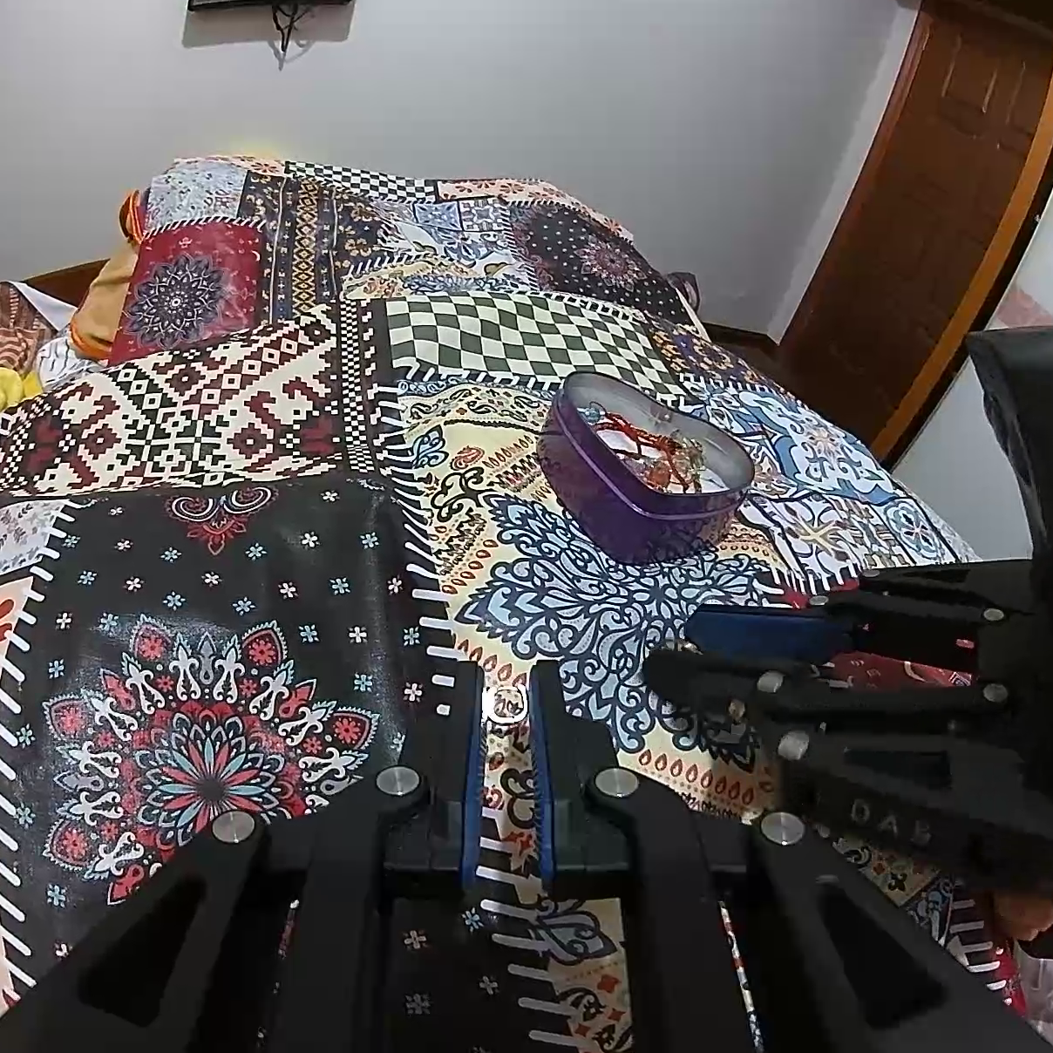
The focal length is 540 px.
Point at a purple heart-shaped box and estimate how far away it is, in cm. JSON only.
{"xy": [637, 522], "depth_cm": 19.6}
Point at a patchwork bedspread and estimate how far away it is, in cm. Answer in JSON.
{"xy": [196, 581], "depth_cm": 15.4}
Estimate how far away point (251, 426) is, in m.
0.236
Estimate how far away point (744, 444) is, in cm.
33.6
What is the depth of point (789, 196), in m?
1.528
